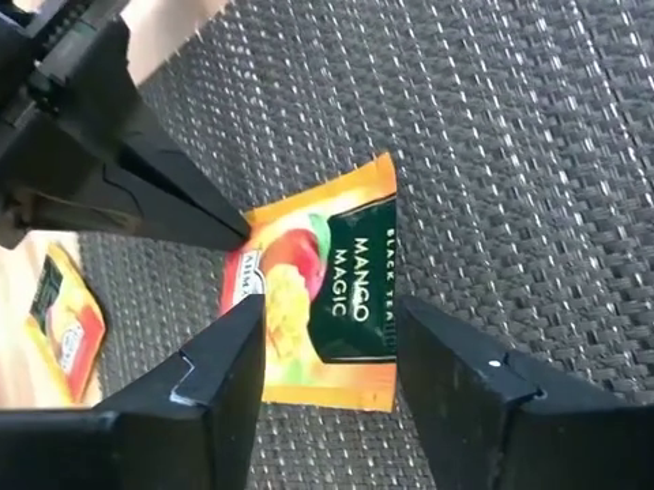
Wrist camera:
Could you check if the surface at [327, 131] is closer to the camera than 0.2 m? yep
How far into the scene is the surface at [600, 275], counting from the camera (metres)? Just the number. 0.102
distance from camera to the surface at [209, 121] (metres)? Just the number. 0.174
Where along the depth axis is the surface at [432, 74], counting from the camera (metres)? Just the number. 0.124
